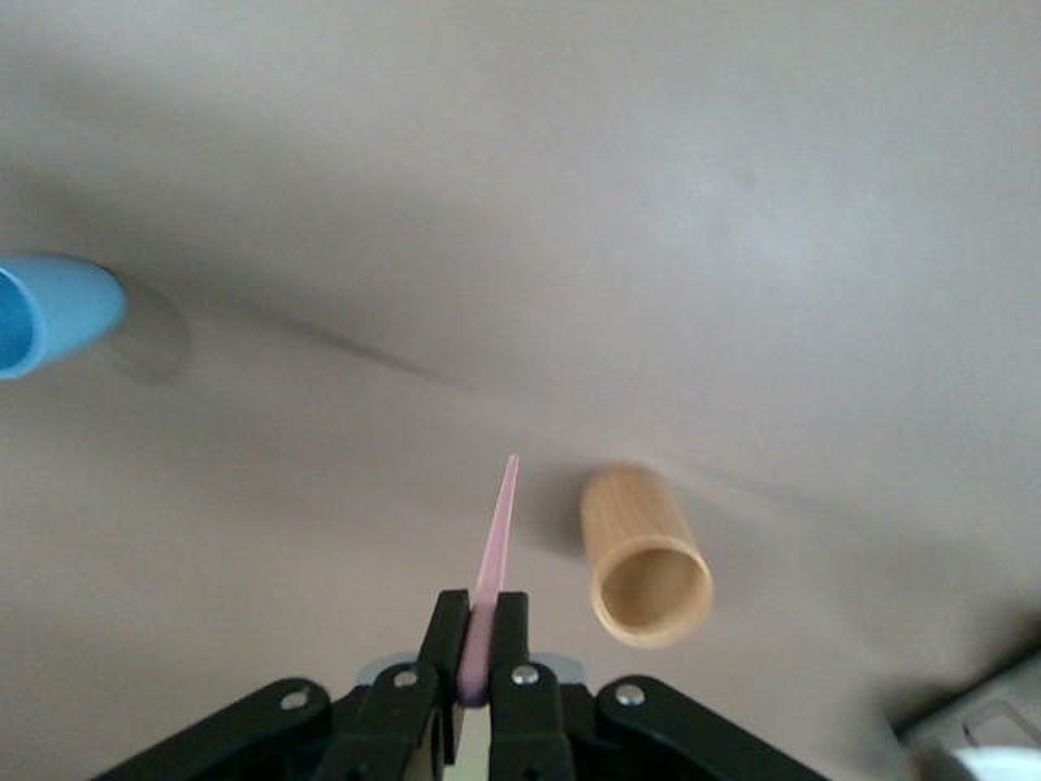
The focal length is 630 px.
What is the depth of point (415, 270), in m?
0.487
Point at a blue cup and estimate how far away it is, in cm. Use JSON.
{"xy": [59, 301], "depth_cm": 42.3}
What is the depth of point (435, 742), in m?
0.114
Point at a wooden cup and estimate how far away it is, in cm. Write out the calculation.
Position in the image: (653, 578)
Edges: (598, 472), (674, 641)
Span in the image = √((674 - 598)² + (641 - 472)²) = 185 px
Physical span ≈ 14.6 cm
Depth = focal length × physical span / span in the image = 630 × 14.6 / 185 = 49.7 cm
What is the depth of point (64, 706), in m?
0.638
